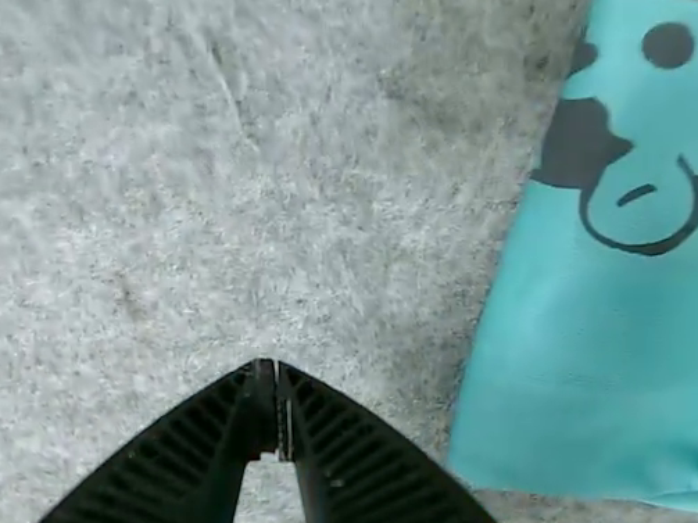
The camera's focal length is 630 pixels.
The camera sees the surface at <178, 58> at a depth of 0.160 m.
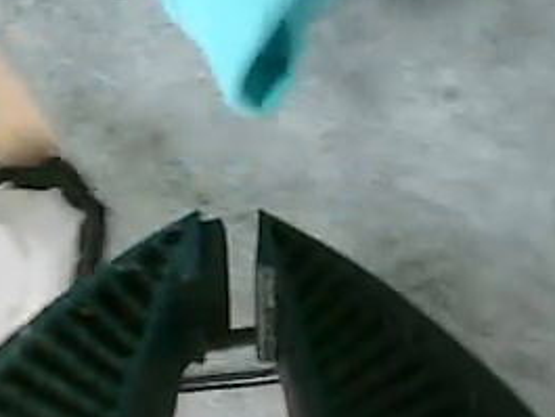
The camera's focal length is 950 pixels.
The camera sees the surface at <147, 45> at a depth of 0.177 m.
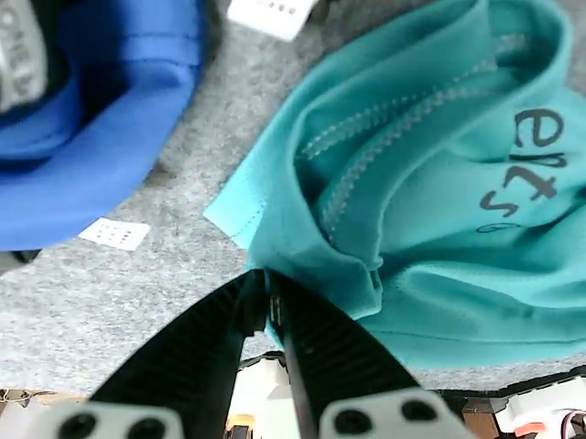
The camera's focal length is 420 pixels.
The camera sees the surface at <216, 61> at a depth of 0.113 m.
